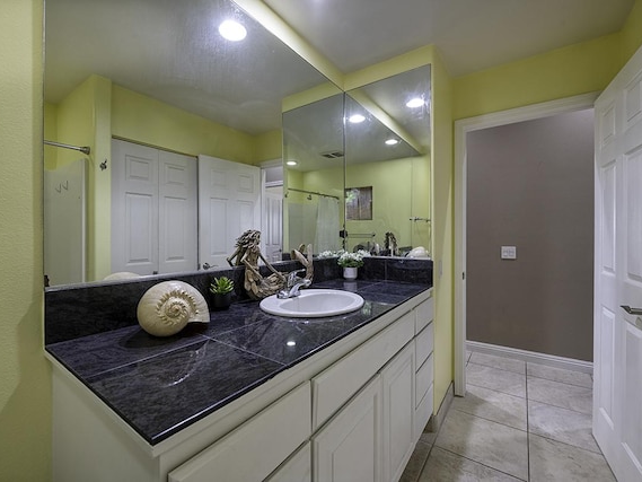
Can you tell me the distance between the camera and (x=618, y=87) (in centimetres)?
153

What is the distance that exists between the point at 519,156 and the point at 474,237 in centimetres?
83

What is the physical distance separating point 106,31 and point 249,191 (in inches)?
30.8

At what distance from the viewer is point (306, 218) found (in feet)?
6.57

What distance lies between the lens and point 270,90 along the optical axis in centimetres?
162

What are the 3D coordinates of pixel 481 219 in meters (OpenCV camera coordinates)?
(1.56, -0.21, 3.03)

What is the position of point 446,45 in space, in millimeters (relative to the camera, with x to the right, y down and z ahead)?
(756, -1187, 1868)

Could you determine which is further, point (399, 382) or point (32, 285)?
point (399, 382)

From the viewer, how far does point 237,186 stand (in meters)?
1.45

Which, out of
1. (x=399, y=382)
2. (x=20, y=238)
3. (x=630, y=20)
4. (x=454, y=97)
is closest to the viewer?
(x=20, y=238)

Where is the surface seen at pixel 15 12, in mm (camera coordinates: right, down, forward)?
(-845, -629, 803)

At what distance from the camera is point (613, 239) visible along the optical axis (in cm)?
160

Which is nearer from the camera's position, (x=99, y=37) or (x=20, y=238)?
(x=20, y=238)

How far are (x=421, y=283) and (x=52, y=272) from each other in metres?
1.77

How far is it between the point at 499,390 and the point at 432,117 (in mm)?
2096

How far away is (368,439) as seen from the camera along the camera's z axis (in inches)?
43.7

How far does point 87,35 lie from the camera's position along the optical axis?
3.08 ft

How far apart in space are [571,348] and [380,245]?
199 cm

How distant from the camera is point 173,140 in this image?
3.94ft

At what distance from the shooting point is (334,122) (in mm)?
2179

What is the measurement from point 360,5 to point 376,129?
86 cm

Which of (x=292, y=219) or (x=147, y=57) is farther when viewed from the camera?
(x=292, y=219)

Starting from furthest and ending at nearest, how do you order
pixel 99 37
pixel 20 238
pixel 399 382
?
pixel 399 382 > pixel 99 37 > pixel 20 238
